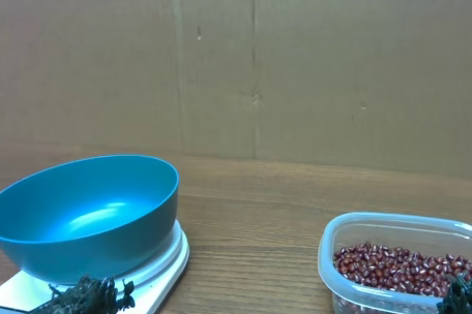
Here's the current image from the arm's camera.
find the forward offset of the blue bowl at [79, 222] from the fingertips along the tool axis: roughly 246 mm
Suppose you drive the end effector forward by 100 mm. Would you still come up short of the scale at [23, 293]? yes
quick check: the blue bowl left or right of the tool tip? left
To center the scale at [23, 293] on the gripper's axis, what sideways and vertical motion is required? 240 mm left, 156 mm down
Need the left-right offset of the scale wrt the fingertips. 240 mm left
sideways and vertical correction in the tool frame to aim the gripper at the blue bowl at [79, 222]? 230 mm left, 134 mm down
